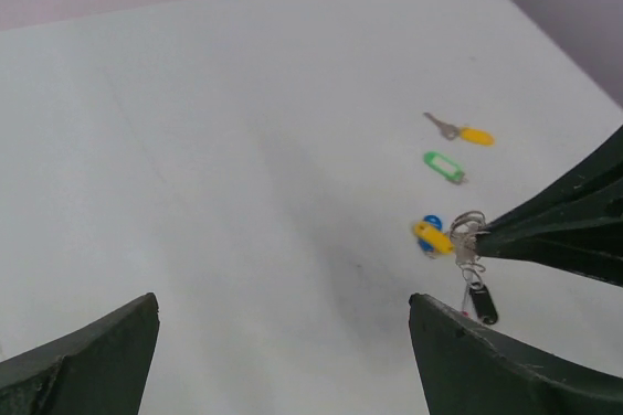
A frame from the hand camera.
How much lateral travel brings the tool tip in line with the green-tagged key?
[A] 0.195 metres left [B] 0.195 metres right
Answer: B
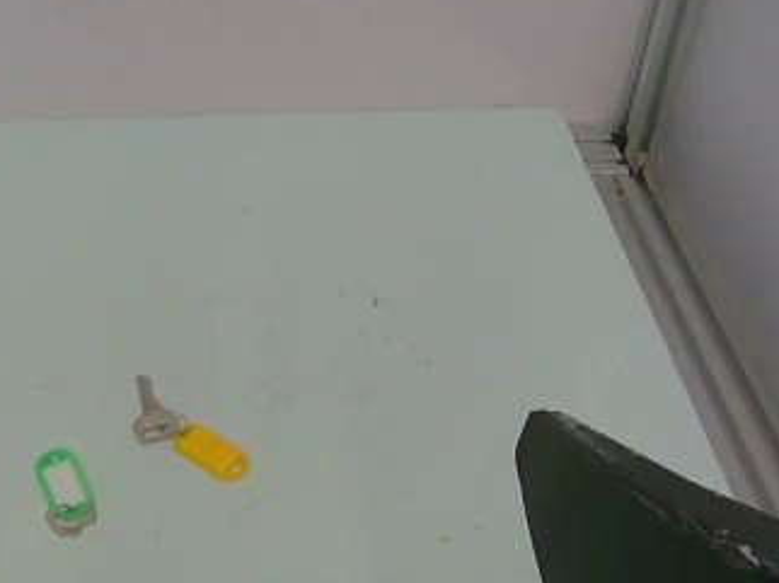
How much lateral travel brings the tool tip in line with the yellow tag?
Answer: 0.012 metres left.
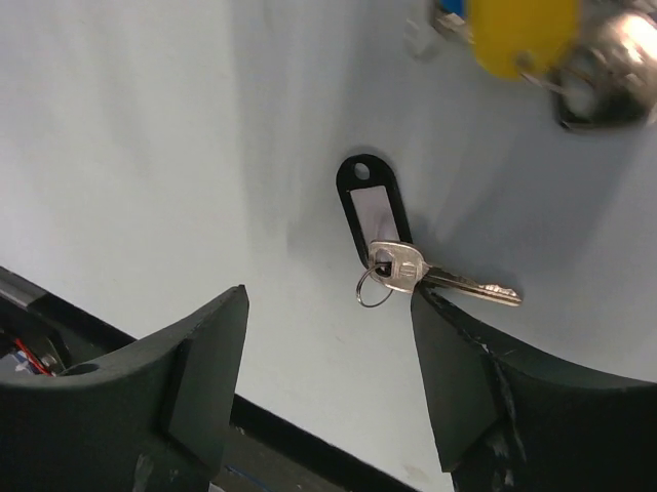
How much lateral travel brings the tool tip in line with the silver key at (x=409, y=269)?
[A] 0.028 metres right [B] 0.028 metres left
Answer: A
